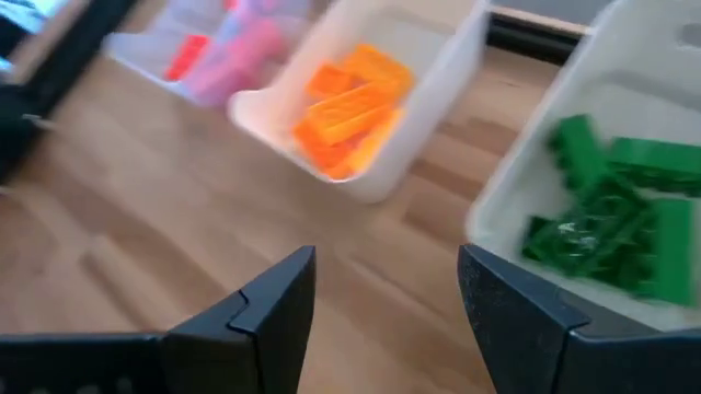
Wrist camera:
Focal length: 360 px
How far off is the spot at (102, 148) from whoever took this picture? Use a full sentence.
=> The distance from the camera to the spot at (102, 148) is 45.2 cm.
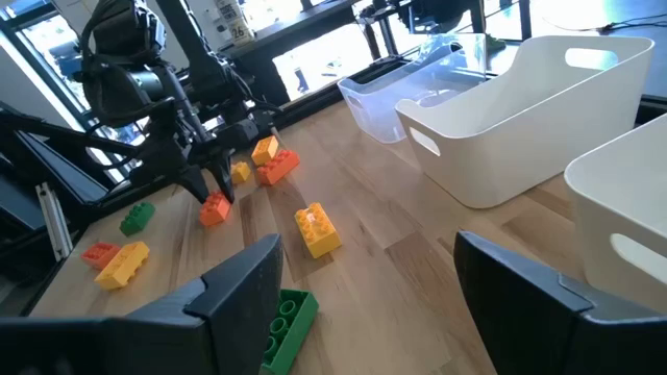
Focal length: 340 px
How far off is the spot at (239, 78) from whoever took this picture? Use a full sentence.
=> The distance from the camera to the spot at (239, 78) is 63.6 cm.
